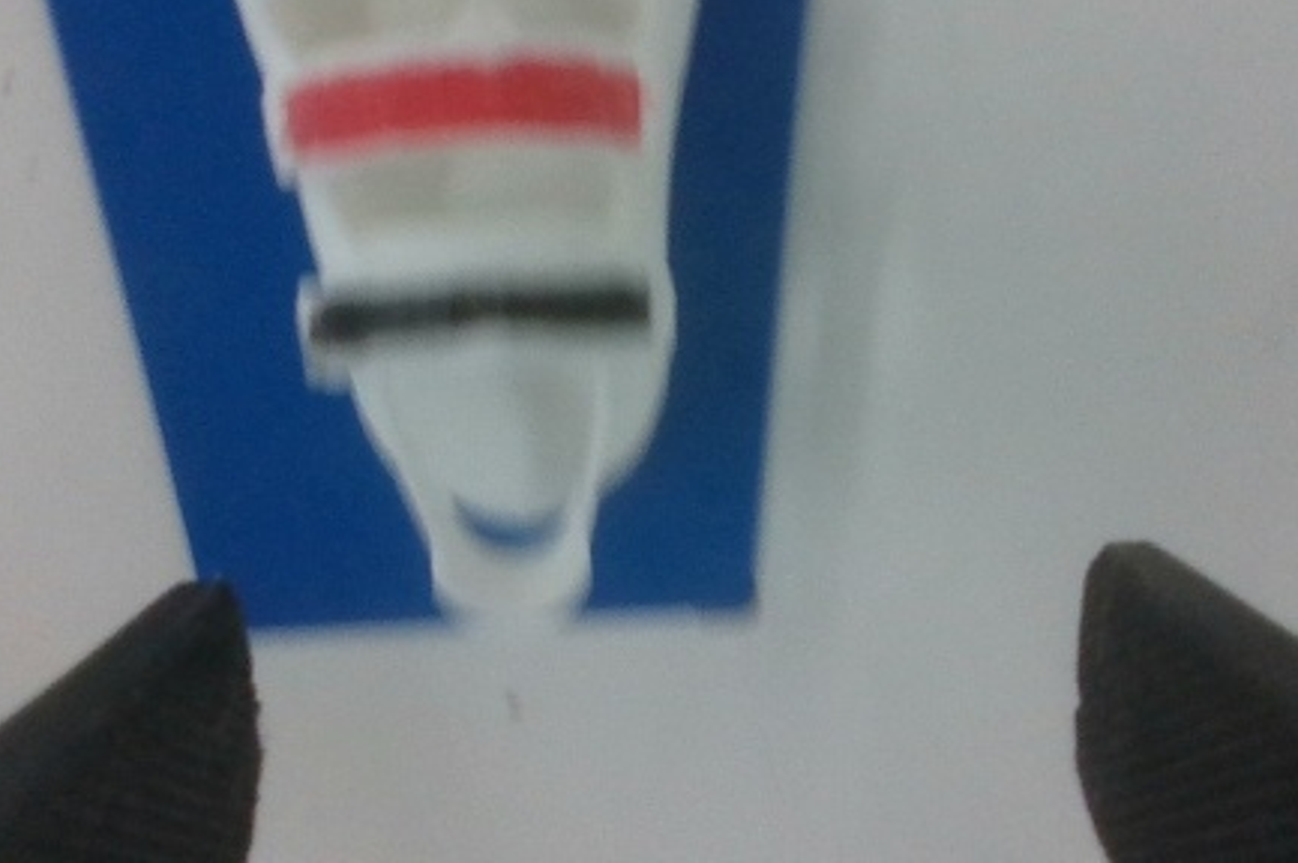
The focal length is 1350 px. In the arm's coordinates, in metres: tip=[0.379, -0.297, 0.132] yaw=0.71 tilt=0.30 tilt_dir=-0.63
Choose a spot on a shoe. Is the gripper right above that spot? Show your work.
Shoe: pixel (466, 175)
Where the gripper would land: (628, 218)
Error right in the image ~ -0.020 m
Error up in the image ~ 0.008 m
Image right, in the arm's axes = (cos(yaw), sin(yaw)) = (cos(0.71), sin(0.71)) = (0.758, 0.652)
Image up, in the arm's axes = (-sin(yaw), cos(yaw)) = (-0.652, 0.758)
Move = error right * image right + error up * image up = -0.020 * (0.758, 0.652) + 0.008 * (-0.652, 0.758) = (-0.020, -0.007) m
Target = tip + move = (0.379, -0.297) + (-0.020, -0.007) = (0.359, -0.304) m
Length of the move = sqrt((-0.020)**2 + (-0.007)**2) = 0.021 m
Lined up (within 0.02 m)? 0.021 >= 0.02, so no
